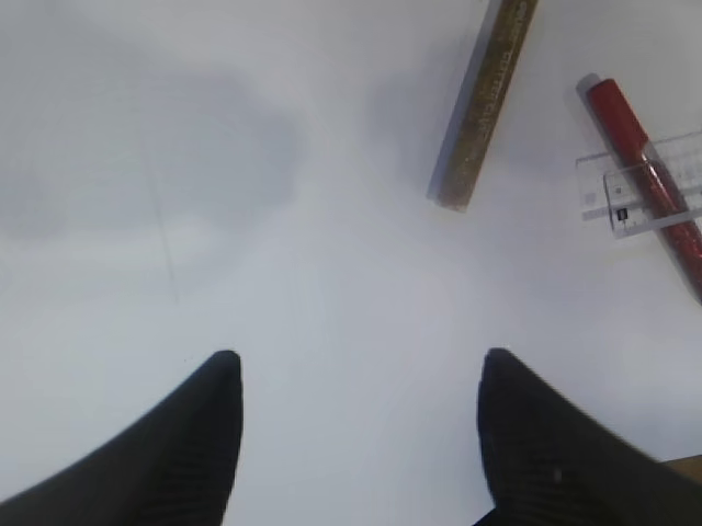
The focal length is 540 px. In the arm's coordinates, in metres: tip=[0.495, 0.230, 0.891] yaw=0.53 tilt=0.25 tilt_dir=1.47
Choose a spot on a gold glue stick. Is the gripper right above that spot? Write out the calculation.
Gold glue stick: pixel (489, 100)
Where the gripper would land: (317, 269)
Error right in the image: about 0.073 m
Error up in the image: about 0.074 m
Image right, in the arm's axes = (cos(yaw), sin(yaw)) = (cos(0.53), sin(0.53)) = (0.863, 0.506)
Image up, in the arm's axes = (-sin(yaw), cos(yaw)) = (-0.506, 0.863)
Move = error right * image right + error up * image up = 0.073 * (0.863, 0.506) + 0.074 * (-0.506, 0.863) = (0.026, 0.101) m
Target = tip + move = (0.495, 0.230) + (0.026, 0.101) = (0.521, 0.331) m
Distance to move = sqrt(0.026^2 + 0.101^2) = 0.104 m
Lined up (within 0.02 m)? 0.104 >= 0.02, so no
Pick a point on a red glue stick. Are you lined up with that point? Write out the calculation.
Red glue stick: pixel (620, 115)
Where the gripper would land: (317, 269)
Error right in the image: about 0.133 m
Error up in the image: about 0.068 m
Image right, in the arm's axes = (cos(yaw), sin(yaw)) = (cos(0.53), sin(0.53)) = (0.863, 0.506)
Image up, in the arm's axes = (-sin(yaw), cos(yaw)) = (-0.506, 0.863)
Move = error right * image right + error up * image up = 0.133 * (0.863, 0.506) + 0.068 * (-0.506, 0.863) = (0.080, 0.126) m
Target = tip + move = (0.495, 0.230) + (0.080, 0.126) = (0.575, 0.356) m
Distance to move = sqrt(0.080^2 + 0.126^2) = 0.149 m
Lined up (within 0.02 m)? 0.149 >= 0.02, so no
